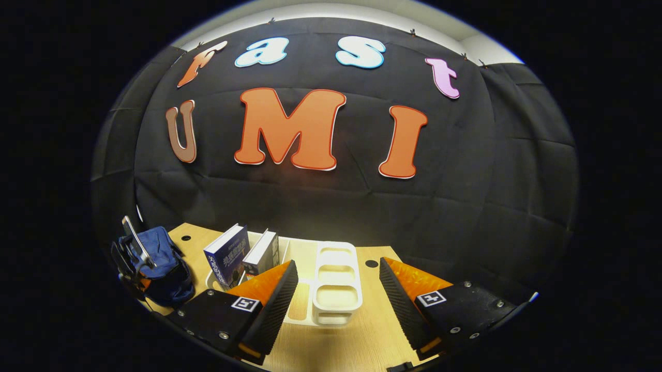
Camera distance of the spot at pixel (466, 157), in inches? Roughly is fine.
I'd estimate 21 inches.

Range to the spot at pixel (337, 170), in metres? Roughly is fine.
That's 0.54 metres.

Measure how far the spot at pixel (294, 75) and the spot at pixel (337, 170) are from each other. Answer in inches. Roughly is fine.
I get 16 inches.

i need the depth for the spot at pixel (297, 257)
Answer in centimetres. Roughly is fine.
Maybe 43 centimetres.

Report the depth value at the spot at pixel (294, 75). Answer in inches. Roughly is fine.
17 inches, roughly.

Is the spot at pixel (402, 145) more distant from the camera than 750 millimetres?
No

